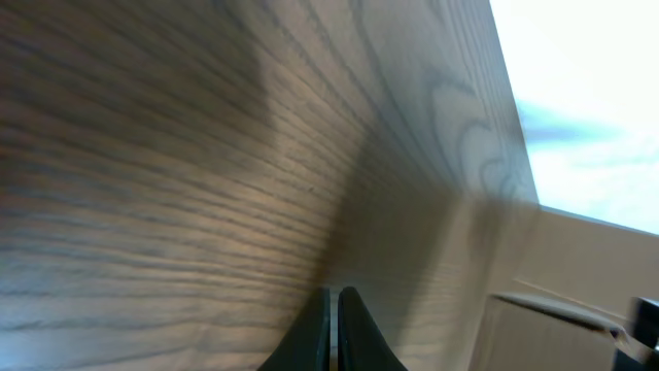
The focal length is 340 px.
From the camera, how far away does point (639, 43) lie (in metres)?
0.281

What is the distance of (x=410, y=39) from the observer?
208mm

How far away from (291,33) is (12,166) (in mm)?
101

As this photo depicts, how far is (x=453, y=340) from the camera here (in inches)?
21.11

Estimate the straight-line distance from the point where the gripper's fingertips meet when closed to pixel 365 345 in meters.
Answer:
0.035

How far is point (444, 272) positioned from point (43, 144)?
0.391m

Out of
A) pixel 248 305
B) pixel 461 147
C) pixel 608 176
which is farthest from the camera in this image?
pixel 608 176

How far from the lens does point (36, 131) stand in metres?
0.084

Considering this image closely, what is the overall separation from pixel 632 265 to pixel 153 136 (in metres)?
1.091

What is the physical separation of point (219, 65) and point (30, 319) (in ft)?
0.311

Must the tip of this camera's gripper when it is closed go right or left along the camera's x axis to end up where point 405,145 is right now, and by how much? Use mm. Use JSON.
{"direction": "right", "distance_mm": 53}

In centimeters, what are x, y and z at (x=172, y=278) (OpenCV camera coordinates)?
(-5.9, 3.4, 12.4)

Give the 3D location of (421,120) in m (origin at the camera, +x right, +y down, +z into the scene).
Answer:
(0.067, -0.049, 0.248)

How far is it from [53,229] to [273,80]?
8.8 centimetres

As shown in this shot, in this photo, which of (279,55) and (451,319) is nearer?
(279,55)

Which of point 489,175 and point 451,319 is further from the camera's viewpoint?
point 451,319

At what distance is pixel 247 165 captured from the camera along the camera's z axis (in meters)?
0.137

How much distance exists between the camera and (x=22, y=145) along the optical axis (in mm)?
82

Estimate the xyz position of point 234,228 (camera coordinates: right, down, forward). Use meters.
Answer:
(-0.041, 0.018, 0.140)

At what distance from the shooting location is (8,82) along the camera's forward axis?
0.078 m

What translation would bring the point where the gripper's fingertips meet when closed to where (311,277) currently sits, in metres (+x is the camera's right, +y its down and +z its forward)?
(-0.011, 0.019, 0.096)

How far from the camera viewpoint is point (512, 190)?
1.913 feet

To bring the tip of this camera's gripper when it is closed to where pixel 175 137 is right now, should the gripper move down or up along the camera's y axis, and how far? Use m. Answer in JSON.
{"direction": "up", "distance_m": 0.050}

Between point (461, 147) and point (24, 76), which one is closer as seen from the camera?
point (24, 76)

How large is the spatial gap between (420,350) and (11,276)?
16.16 inches

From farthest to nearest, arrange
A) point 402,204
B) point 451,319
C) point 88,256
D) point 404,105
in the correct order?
1. point 451,319
2. point 402,204
3. point 404,105
4. point 88,256

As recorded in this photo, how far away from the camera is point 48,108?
84 mm
